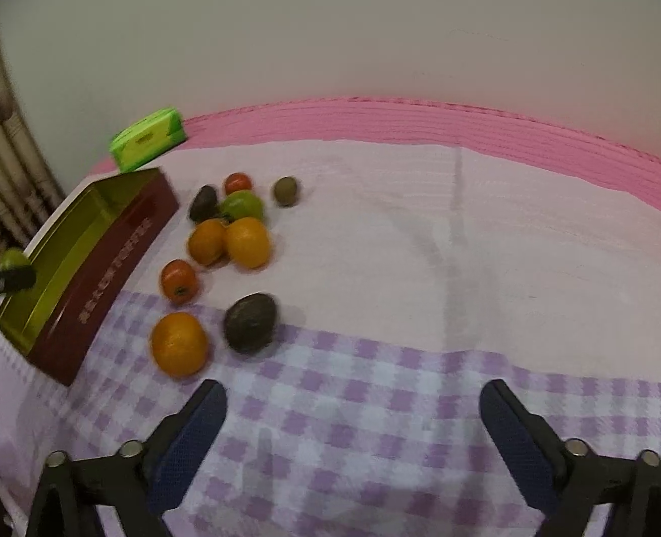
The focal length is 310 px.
Relative to the camera, point (174,234) is deeper than point (535,305) by 10.8 centimetres.
Looking through the camera, point (212,480) is about 13.0 centimetres away.
Of point (521,421) and point (561,124), the camera is farther from point (561,124).
Point (368,77) and point (561,124) sit about 30.6 centimetres from each other.
The range from the camera to point (368,77) is 40.9 centimetres.
Seen from the camera, point (182,184) lies at a depth of 34.2 centimetres.
The straight-line distance between point (535,305) and point (174,234) is 30.8 centimetres.
